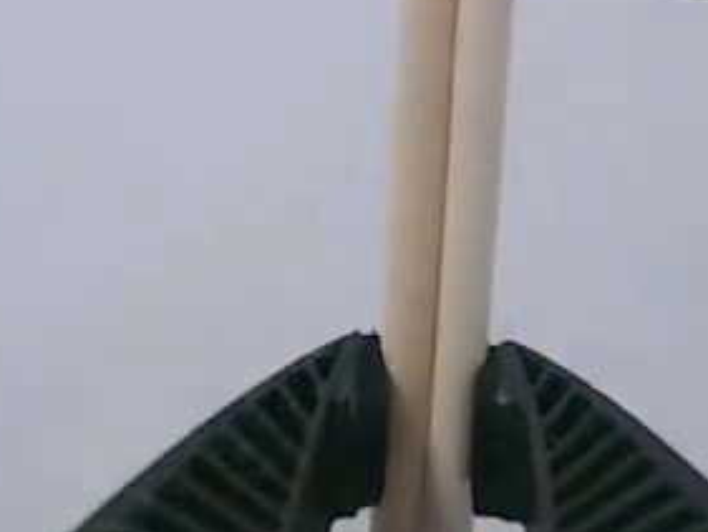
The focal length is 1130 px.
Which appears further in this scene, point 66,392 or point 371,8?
point 66,392

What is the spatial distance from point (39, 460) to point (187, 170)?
0.498ft

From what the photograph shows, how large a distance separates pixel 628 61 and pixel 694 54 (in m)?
0.025

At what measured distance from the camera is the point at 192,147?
48.4cm

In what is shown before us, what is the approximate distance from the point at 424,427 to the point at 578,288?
0.330 m

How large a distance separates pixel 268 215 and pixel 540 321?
0.397ft

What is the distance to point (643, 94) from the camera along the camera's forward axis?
0.421m

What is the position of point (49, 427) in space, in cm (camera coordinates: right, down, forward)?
(-13.2, 6.9, 53.6)

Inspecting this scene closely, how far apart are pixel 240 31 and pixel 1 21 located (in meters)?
0.105

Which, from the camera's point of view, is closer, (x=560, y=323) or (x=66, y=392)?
(x=560, y=323)

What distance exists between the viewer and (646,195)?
43.0 cm

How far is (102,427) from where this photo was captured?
1.733 feet

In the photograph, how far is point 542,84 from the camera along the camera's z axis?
1.417 ft

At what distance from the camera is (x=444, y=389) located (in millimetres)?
126

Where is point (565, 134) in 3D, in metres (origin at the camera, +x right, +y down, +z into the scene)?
(0.082, -0.050, 0.434)

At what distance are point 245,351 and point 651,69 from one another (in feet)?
0.684

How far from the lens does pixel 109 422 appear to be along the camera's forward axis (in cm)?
52.6

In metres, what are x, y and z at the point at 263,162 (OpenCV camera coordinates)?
(-0.037, -0.043, 0.477)

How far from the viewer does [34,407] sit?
536 millimetres

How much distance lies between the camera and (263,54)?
46.5cm

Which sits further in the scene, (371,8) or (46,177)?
(46,177)
